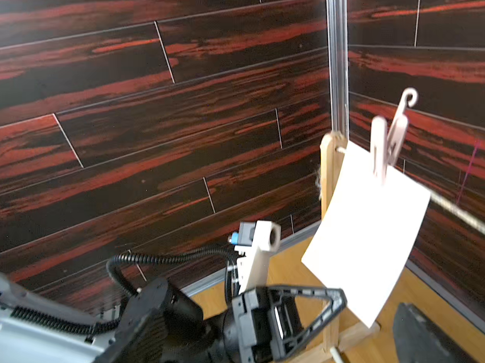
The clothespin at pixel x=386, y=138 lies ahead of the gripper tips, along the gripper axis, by 146 millimeters.
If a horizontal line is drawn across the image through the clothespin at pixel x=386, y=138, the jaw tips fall below it.
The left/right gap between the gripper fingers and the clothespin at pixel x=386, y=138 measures 93 millimeters to the right.
